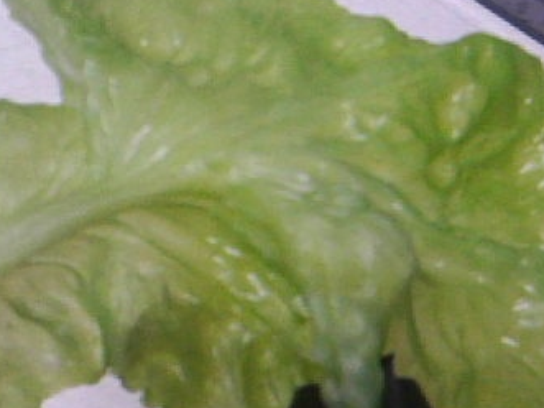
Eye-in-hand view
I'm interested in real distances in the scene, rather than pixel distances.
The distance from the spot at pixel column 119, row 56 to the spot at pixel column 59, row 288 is 0.04 m.
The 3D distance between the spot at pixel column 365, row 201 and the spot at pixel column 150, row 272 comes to 0.04 m.
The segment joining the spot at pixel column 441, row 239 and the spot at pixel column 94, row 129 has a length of 0.06 m.
